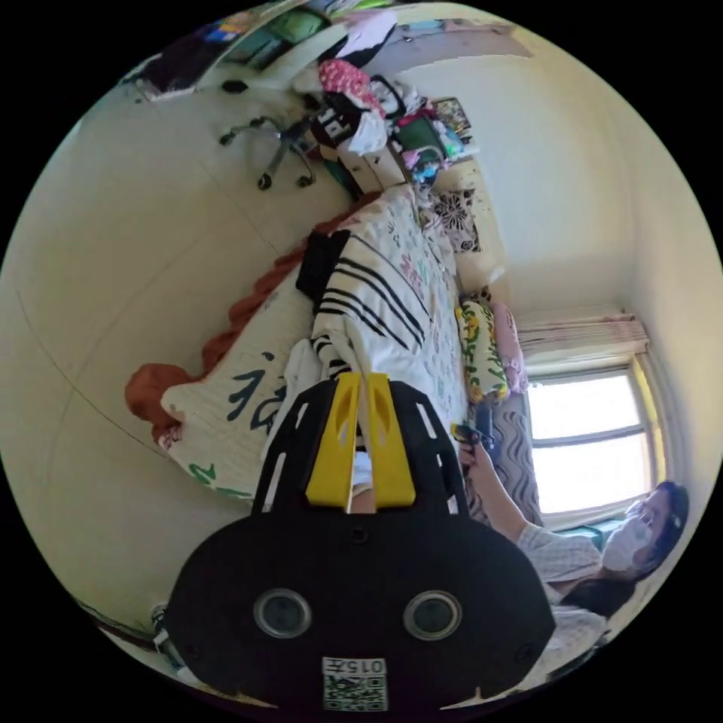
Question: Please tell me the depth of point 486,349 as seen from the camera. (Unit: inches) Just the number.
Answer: 79.7

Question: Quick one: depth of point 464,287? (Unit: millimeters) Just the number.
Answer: 2648

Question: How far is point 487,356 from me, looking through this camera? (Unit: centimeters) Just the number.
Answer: 200.1

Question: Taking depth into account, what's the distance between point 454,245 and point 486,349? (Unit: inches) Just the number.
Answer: 47.3

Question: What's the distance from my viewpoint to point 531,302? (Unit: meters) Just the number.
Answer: 2.588

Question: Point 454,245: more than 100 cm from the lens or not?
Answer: Yes

